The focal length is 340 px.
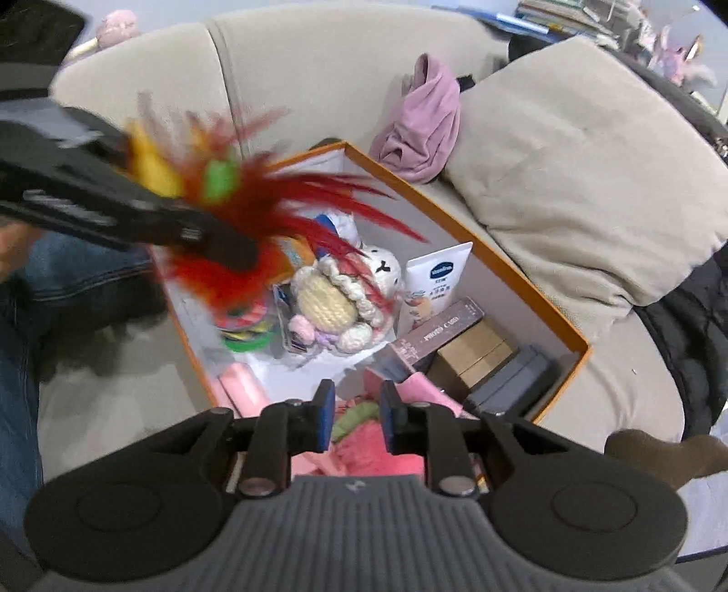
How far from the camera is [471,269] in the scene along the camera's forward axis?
10.16 inches

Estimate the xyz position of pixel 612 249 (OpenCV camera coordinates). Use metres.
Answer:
(0.281, -0.065, 0.299)

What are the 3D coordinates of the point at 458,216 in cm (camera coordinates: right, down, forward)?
(12.8, -12.1, 42.7)

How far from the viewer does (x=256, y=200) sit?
0.138 meters

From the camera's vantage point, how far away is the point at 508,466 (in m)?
0.060

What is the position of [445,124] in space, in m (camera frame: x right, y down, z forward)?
(0.118, -0.258, 0.418)

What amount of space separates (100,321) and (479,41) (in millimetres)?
803

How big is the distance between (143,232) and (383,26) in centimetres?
55.2

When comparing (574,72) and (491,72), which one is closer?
(574,72)

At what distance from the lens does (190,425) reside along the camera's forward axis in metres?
0.078

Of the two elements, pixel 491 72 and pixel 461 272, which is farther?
pixel 491 72

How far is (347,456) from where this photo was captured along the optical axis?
0.202 m

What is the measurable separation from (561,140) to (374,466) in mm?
428

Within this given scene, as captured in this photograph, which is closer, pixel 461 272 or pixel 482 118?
pixel 461 272

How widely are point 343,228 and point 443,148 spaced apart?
0.741 ft

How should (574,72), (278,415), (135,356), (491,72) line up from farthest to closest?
(491,72), (574,72), (135,356), (278,415)

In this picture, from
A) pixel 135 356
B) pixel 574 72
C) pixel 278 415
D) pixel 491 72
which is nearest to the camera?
pixel 278 415

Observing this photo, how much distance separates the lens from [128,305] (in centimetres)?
30.3

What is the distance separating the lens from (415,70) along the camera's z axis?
43.3cm

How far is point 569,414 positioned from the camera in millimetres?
280

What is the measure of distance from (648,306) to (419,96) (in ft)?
1.423

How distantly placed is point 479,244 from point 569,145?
0.845 ft

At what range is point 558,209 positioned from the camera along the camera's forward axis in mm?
335
